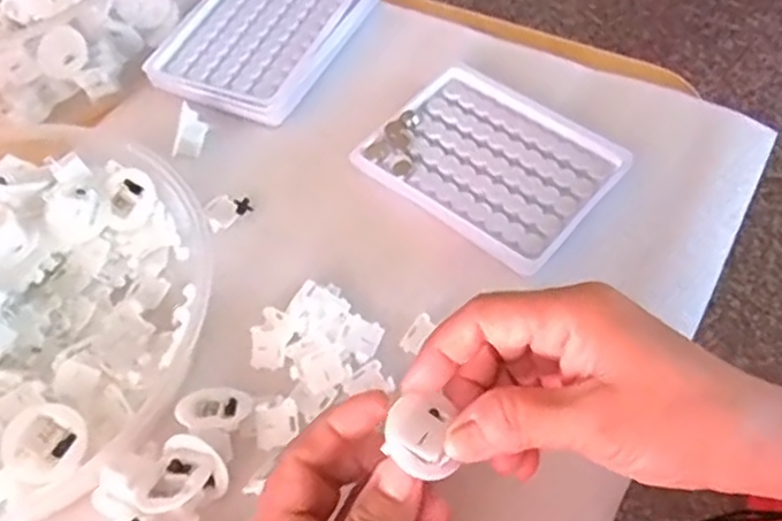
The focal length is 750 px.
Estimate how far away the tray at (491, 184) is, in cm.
41.7
